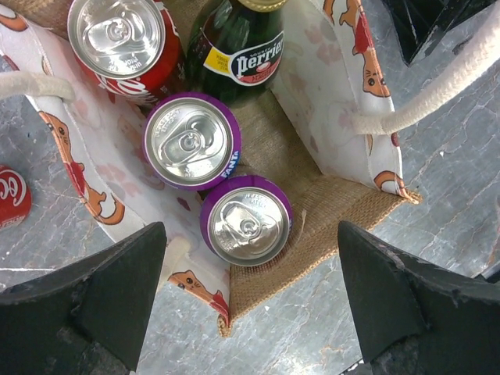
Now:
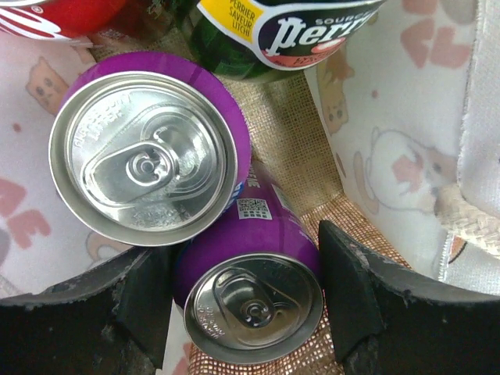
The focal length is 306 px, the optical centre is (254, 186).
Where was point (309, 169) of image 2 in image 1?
[295, 164]
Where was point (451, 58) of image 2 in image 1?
[334, 55]
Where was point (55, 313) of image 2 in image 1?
on the gripper
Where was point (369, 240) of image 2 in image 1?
[338, 189]
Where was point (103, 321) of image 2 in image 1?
on the gripper
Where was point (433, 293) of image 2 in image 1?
on the gripper
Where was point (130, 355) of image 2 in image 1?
on the gripper
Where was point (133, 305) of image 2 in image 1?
on the gripper
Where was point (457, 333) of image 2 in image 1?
on the gripper
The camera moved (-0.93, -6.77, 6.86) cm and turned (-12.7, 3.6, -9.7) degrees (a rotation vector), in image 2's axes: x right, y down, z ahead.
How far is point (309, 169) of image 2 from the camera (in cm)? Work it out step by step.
Same point in image 1: (295, 164)
Lens distortion: small
With the camera's turn undone = (295, 164) rotated by (12.7, -3.6, 9.7) degrees = (286, 100)
Shift in y = 100 − 169 = -69 px
Pixels from centre = 100 − 186 = -86 px
Depth = (focal length × move down − pixels from centre × move ahead) / shift = (306 × (-6.77) − (-86) × 6.86) / (-69) = (-2071.62 − (-589.96)) / (-69) = -1481.66 / (-69) = 21.5 cm
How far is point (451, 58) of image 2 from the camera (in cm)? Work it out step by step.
Same point in image 1: (334, 55)
Lens distortion: small
With the camera's turn undone = (334, 55) rotated by (12.7, -3.6, 9.7) degrees = (352, -15)
Shift in x = 352 − 451 = -99 px
Pixels from centre = 352 − 254 = 98 px
Depth = (focal length × move right − pixels from centre × move ahead) / shift = (306 × (-0.93) − 98 × 6.86) / (-99) = (-284.58 − 672.28) / (-99) = -956.86 / (-99) = 9.7 cm
